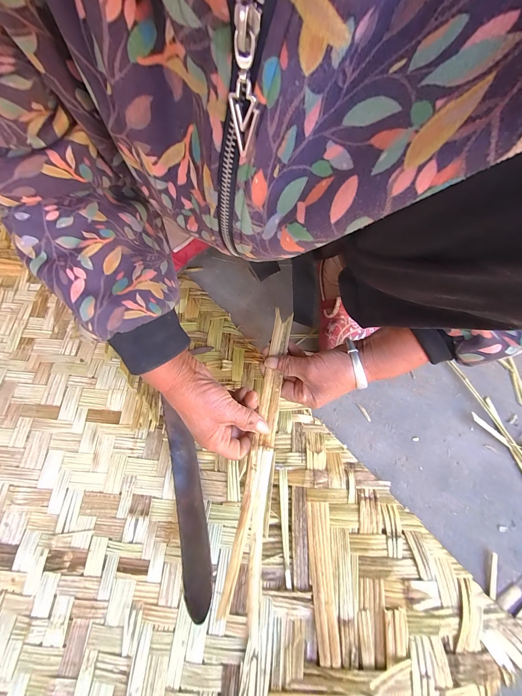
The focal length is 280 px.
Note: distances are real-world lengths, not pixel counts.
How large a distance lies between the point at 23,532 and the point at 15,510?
0.107 feet

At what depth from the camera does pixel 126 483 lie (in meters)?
0.395

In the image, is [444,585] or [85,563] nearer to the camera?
[444,585]

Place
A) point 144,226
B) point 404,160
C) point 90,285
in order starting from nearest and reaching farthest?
point 404,160 → point 90,285 → point 144,226

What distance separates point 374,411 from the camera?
0.416m

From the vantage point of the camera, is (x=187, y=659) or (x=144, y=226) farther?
(x=187, y=659)

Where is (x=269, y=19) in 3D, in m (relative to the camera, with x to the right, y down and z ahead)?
(0.003, -0.113, 0.096)

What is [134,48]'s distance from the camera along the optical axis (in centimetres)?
12.8

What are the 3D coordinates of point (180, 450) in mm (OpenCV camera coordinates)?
(-114, 145, 396)

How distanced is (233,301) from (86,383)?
0.900 feet

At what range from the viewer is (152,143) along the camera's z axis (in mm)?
163

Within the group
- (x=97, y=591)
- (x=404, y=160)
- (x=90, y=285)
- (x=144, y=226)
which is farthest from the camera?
(x=97, y=591)

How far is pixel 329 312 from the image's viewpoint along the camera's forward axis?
0.419 meters

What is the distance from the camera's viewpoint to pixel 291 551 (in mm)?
347

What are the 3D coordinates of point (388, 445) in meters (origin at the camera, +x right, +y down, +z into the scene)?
(0.183, 0.140, 0.400)

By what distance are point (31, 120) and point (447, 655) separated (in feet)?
1.966

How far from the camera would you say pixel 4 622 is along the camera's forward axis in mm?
342

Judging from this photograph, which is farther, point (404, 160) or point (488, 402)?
point (488, 402)

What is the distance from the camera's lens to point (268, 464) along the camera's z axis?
313 millimetres

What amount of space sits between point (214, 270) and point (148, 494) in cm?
37.2

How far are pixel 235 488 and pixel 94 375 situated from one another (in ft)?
0.944

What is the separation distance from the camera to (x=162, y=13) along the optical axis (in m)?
0.123

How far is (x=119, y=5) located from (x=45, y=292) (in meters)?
0.510
